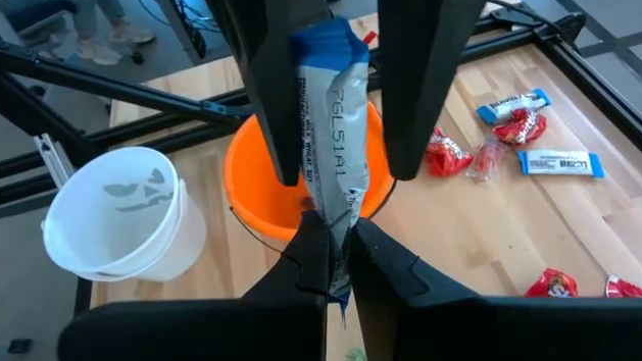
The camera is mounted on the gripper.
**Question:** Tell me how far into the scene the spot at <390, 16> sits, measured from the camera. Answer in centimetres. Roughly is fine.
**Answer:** 11 cm.

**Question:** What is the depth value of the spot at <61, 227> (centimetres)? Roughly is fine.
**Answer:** 36 cm.

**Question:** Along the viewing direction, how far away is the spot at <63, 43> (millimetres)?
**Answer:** 1630 mm.

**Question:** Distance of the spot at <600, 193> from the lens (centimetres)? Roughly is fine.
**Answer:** 40 cm.

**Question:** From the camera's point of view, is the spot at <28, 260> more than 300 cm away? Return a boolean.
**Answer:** False

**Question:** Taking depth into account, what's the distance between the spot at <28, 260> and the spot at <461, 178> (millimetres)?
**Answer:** 1815 mm.

